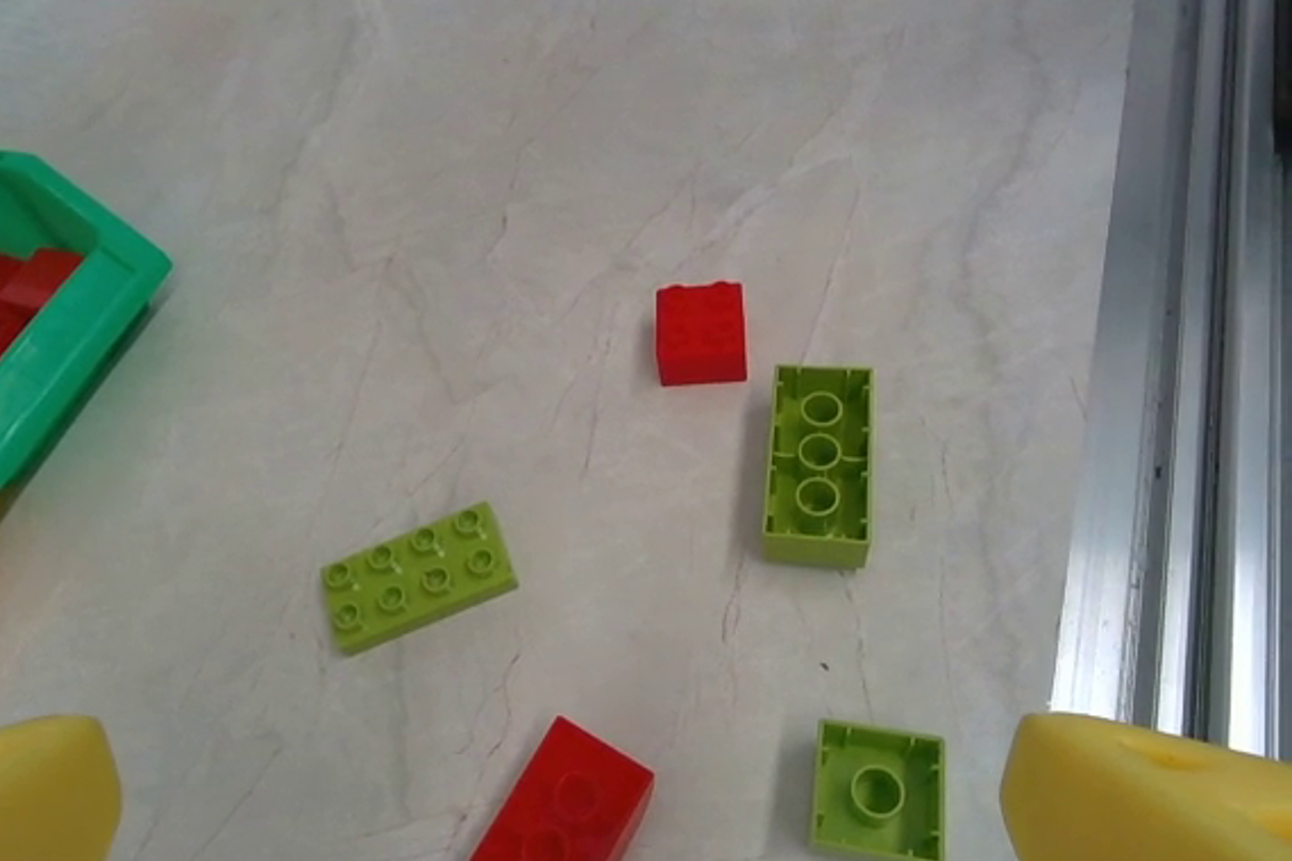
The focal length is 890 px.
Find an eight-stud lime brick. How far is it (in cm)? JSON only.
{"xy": [416, 575], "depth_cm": 30.2}
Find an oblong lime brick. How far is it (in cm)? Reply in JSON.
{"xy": [820, 466], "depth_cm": 27.8}
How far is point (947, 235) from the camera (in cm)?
34.2
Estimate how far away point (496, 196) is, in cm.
40.5
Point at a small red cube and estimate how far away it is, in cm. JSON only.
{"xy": [702, 332], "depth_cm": 31.9}
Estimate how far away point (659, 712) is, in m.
0.271
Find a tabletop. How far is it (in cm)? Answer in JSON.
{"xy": [521, 105], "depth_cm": 43.7}
